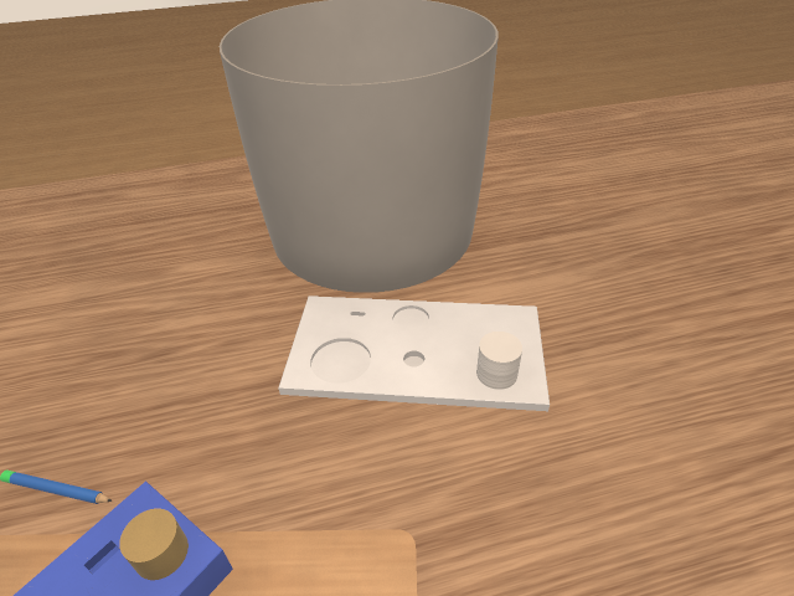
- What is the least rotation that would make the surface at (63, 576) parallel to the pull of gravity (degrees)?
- 90°
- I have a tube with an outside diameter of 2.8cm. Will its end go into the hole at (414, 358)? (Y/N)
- N
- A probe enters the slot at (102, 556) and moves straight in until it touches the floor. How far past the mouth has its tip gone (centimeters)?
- 0.7cm
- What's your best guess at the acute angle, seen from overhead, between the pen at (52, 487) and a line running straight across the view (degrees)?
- 13°
